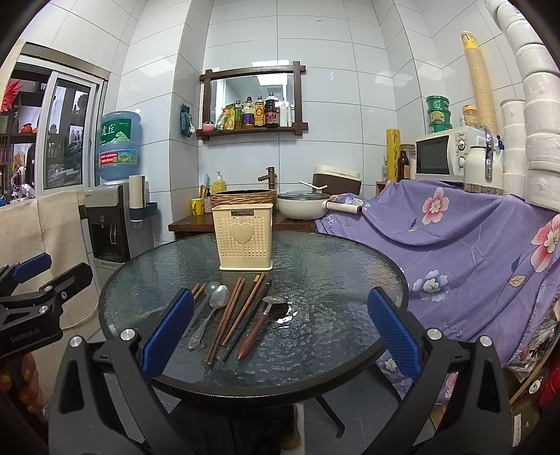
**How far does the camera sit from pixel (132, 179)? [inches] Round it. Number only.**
34

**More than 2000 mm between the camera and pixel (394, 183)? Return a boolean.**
false

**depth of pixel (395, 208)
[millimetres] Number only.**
995

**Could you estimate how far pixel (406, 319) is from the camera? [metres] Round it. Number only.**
0.08

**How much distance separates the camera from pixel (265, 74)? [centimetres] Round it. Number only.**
129

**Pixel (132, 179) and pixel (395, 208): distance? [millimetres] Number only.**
1341

